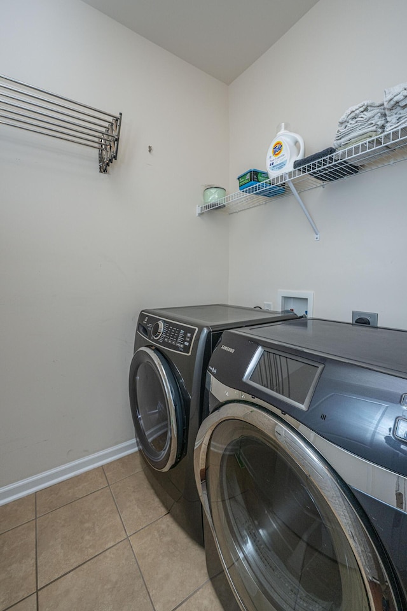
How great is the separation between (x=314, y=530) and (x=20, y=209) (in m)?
1.73

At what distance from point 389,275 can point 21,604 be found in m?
1.96

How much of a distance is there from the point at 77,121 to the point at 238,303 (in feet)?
5.04

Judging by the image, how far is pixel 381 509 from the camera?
43cm

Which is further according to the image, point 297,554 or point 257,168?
point 257,168

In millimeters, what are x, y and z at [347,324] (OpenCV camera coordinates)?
(673, 91, 1195)

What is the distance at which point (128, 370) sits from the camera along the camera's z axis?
171 cm

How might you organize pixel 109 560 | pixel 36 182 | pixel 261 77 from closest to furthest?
1. pixel 109 560
2. pixel 36 182
3. pixel 261 77

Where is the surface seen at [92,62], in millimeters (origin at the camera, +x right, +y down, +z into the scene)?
(-633, -1384, 1459)

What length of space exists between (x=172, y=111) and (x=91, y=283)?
1.31m

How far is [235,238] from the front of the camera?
6.77 feet

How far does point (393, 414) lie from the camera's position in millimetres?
450

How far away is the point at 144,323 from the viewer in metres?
1.44

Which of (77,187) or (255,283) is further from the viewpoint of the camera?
(255,283)

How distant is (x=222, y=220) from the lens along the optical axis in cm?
207

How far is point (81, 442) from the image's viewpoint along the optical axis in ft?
5.10

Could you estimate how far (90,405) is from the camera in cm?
157

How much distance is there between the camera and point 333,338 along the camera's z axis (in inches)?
34.3

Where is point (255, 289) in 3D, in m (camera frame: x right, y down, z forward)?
(0.38, -0.12, 1.89)

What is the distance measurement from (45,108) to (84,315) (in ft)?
3.36

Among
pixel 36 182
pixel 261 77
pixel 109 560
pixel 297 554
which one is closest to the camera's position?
pixel 297 554

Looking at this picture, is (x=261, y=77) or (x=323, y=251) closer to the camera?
(x=323, y=251)

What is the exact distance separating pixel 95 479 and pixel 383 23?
2.71 meters
